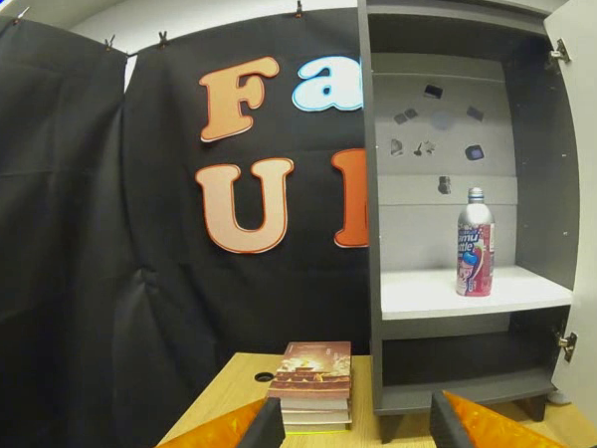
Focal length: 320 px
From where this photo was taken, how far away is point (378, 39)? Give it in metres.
0.608m
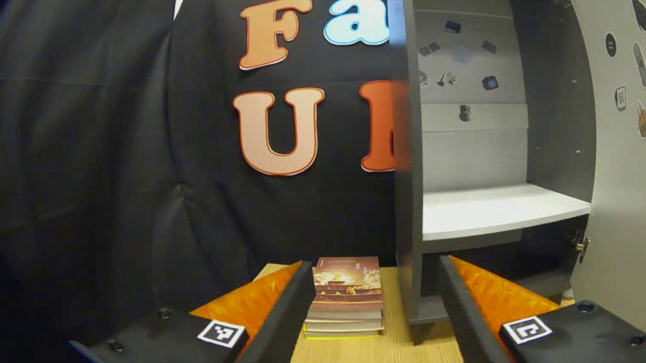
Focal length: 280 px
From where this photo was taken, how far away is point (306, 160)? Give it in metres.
0.931m
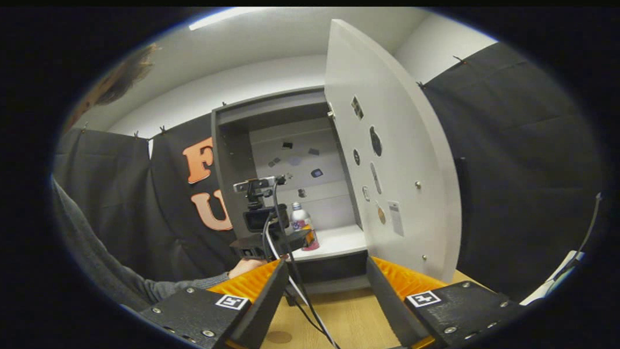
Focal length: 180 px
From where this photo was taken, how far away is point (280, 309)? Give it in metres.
0.519m
